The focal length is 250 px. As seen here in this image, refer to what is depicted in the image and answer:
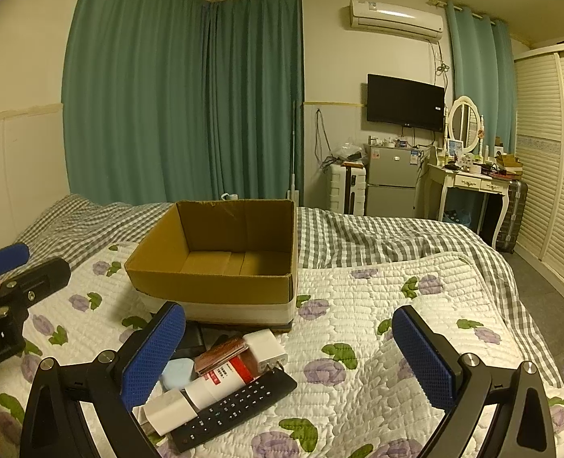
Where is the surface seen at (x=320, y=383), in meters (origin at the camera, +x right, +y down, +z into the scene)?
(0.042, 0.173, 0.238)

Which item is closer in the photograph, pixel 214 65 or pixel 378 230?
pixel 378 230

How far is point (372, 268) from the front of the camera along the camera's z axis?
0.41 m

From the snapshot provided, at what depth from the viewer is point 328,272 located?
0.42 metres

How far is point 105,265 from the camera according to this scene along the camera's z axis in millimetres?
417

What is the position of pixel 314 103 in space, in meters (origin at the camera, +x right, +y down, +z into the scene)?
(0.286, -1.121, 2.013)

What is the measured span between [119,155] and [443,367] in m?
1.59

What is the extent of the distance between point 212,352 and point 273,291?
4.52 inches

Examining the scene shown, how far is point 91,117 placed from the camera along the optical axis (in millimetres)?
922

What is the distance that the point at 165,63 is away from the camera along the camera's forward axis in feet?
4.59

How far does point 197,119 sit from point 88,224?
177.1 cm

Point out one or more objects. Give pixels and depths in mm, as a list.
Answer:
- floral quilt (386, 316): 323 mm
- wall television (405, 102): 1766 mm
- white tube (215, 384): 224 mm
- reddish-brown wallet (220, 354): 255 mm
- light blue case (177, 372): 249 mm
- black remote control (235, 411): 202 mm

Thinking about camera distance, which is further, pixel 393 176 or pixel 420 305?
pixel 393 176

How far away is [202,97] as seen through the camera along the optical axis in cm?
206.0

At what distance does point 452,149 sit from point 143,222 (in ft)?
7.50

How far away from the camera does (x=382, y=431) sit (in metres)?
0.14

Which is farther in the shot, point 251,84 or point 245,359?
point 251,84

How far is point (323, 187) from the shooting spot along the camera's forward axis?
89.03 inches
